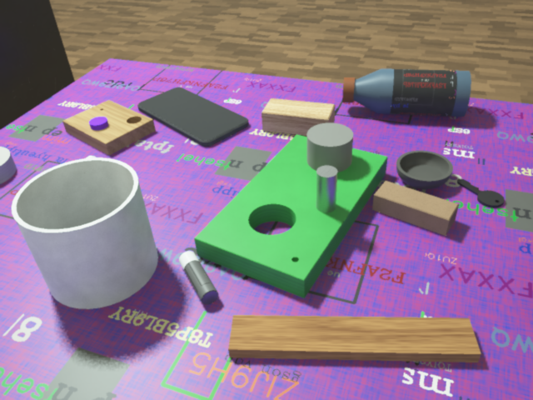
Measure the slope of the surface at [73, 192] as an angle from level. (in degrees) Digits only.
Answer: 90
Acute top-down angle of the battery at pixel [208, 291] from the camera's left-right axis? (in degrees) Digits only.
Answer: 62
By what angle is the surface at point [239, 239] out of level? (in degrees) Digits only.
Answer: 0
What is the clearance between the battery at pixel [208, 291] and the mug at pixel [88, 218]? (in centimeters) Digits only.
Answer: 2.1
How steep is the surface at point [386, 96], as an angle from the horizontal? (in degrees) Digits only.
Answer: 77
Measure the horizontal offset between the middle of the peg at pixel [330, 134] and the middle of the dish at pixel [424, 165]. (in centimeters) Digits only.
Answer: 9.3
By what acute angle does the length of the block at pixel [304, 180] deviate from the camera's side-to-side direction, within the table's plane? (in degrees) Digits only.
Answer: 60
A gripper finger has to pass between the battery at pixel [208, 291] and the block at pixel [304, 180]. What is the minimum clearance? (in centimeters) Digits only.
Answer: 0.6
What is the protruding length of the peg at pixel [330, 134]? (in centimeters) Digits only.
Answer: 3.0
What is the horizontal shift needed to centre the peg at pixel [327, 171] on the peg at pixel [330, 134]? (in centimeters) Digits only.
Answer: 7.3
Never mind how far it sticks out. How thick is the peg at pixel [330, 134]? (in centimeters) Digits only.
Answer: 4.4
